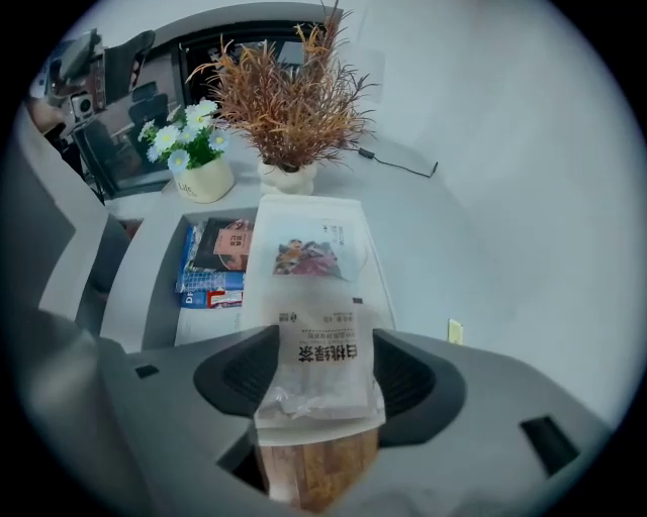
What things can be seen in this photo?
There are potted plants, a white pouch with dark printing, other packets, a pale container, a cable and a black gripper.
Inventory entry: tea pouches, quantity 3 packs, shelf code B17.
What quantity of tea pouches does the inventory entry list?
3 packs
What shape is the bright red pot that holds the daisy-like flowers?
The pot isn't bright red; it is a rounded, cream-coloured pot.
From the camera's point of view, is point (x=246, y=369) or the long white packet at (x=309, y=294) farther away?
long white packet at (x=309, y=294)
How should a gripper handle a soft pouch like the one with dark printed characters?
Grip it gently and evenly so the pouch isn't crushed or torn.
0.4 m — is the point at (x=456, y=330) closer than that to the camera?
yes
